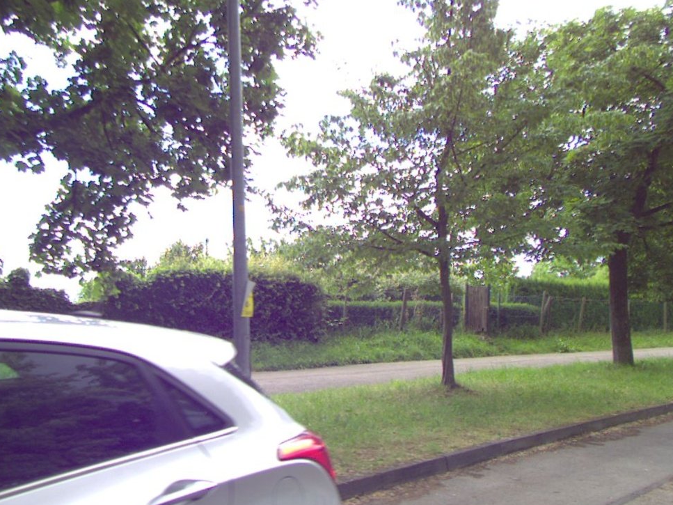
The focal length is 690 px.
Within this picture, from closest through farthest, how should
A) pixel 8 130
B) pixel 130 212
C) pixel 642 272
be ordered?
pixel 8 130, pixel 130 212, pixel 642 272

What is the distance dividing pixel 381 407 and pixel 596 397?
135 inches

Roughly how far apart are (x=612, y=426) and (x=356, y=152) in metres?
4.80

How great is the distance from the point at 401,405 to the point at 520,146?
4.94m

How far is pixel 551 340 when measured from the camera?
26684mm

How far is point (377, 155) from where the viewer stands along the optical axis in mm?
12535

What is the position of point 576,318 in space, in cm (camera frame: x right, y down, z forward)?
(928, 258, 2951)

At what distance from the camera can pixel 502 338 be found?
25093 millimetres

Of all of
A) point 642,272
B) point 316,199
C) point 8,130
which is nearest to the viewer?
point 8,130

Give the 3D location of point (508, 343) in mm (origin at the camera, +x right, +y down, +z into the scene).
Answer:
(5693, 3017, 24855)

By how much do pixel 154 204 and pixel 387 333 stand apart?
1585cm

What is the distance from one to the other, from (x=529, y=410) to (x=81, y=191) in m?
6.08

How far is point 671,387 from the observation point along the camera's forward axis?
12.3 m

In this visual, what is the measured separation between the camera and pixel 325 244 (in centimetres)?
1070

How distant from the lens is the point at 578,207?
14185 mm

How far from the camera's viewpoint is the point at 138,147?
8.43 metres

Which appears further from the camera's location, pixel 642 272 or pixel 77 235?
pixel 642 272

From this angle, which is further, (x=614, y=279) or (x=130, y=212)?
(x=614, y=279)

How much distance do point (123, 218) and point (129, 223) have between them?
0.22m

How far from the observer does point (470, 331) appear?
80.2 ft

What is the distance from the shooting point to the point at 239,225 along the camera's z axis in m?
5.69

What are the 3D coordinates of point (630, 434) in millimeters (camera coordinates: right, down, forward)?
(3401, 2087, 8844)

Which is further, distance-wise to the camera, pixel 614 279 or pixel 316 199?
pixel 614 279
